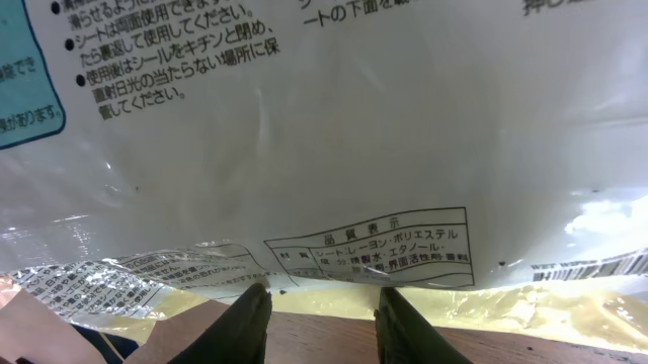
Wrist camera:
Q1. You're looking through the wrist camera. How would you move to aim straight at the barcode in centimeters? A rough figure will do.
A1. right 7 and up 2

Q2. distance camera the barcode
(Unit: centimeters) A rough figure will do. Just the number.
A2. 8

